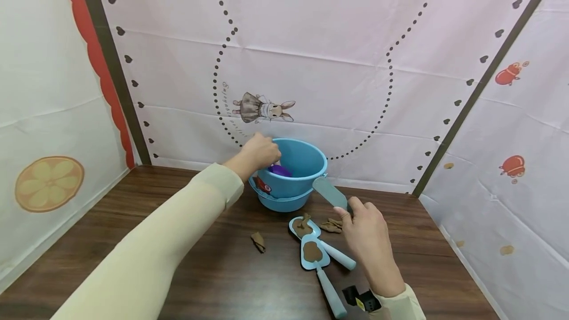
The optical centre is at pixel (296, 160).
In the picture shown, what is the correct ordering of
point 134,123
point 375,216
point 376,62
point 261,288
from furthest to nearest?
point 134,123 → point 376,62 → point 261,288 → point 375,216

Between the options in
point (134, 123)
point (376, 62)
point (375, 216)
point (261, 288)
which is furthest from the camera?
point (134, 123)

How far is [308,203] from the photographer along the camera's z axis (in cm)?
66.8

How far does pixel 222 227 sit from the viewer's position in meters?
0.567

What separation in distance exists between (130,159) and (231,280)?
0.518m

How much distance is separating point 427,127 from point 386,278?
531mm

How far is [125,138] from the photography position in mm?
626

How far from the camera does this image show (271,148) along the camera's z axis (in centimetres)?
49.7

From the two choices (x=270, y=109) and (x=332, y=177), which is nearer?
(x=270, y=109)

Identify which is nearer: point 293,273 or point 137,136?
point 293,273

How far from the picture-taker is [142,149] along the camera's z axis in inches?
27.14

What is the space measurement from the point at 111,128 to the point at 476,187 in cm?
97.3

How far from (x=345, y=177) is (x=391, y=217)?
208 mm

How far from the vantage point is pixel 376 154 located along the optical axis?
71.8 centimetres

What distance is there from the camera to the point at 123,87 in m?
0.563

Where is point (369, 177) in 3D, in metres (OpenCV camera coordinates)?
(0.264, 0.068, 0.778)

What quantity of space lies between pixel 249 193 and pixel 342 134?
1.152 ft

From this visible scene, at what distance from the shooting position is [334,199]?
1.412 feet

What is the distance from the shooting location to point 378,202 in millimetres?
776

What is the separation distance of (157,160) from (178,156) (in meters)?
0.080

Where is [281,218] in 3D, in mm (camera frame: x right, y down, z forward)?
(-42, 183, 609)

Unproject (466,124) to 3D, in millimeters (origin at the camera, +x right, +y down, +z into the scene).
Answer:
(479, -111, 607)
